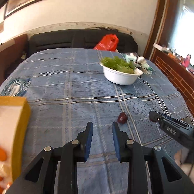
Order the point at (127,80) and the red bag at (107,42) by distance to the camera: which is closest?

The point at (127,80).

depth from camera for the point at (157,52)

101.1 cm.

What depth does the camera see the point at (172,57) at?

73.8 cm.

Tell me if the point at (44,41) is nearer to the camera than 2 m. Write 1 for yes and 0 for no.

1

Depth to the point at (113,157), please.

15.1 cm.

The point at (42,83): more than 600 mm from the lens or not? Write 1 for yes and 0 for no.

0

